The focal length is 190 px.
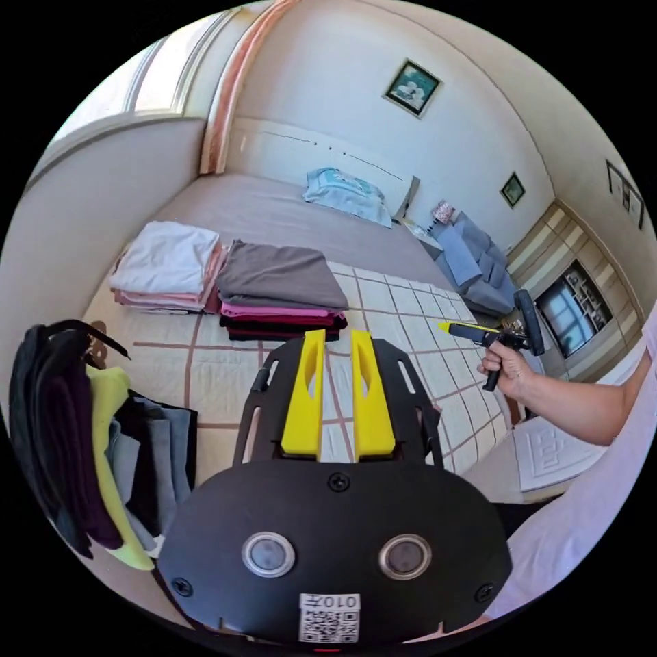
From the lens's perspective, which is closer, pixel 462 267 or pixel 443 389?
pixel 443 389

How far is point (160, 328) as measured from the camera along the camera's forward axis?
0.506 meters

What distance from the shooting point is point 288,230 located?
3.316 feet

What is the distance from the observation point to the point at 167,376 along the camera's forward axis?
44.9 centimetres

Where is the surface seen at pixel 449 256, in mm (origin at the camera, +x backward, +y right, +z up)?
(-1957, 1441, 950)

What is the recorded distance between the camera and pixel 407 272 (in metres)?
1.243

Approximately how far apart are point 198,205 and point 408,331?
1.509 meters

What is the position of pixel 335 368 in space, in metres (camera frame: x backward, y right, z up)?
(-0.674, 0.016, -0.117)

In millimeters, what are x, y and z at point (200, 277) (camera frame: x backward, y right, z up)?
(-542, -436, 194)

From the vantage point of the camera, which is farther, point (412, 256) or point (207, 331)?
point (412, 256)

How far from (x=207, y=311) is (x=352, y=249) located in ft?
3.002

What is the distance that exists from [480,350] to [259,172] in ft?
7.760

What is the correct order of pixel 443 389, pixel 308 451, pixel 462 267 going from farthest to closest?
pixel 462 267
pixel 443 389
pixel 308 451

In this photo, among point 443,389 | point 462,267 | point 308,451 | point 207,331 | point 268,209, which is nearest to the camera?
point 308,451

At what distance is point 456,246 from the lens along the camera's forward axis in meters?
1.863

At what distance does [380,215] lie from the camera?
153.5 centimetres

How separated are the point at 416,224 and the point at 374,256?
1.454 meters

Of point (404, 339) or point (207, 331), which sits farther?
point (404, 339)

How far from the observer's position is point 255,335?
597 mm

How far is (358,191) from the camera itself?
1.416 m

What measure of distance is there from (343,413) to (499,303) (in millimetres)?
3106

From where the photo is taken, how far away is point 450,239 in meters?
1.916

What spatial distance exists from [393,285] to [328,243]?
1.523 ft
